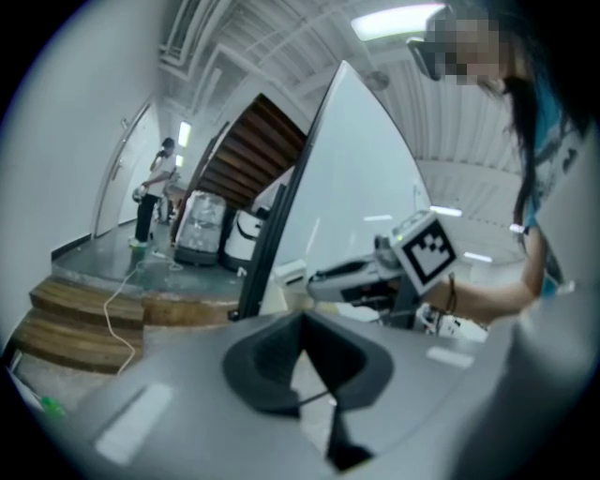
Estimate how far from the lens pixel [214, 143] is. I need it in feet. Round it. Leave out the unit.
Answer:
7
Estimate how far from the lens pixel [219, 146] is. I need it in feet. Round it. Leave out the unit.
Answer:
6
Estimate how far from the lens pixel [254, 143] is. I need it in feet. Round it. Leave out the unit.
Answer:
6
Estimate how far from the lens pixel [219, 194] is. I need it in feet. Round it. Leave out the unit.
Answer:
9
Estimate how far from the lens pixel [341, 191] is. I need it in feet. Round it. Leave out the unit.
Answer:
1
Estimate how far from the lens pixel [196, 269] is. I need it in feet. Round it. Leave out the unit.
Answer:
5
